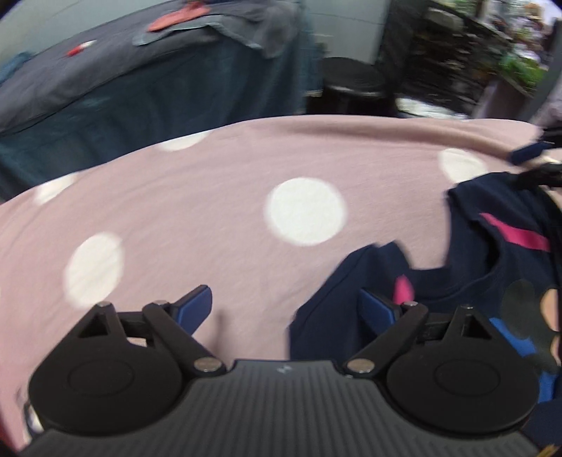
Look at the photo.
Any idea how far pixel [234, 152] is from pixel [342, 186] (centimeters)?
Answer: About 11.0 centimeters apart.
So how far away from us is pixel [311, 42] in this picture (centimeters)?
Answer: 56.5 centimeters, roughly.
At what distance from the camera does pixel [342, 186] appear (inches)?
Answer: The camera is 9.1 inches from pixel [342, 186].
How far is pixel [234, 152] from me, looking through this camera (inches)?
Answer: Close to 9.9 inches.
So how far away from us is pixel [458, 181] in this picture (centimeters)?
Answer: That's 22.9 centimeters.
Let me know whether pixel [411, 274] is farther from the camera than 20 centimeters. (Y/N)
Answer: N.
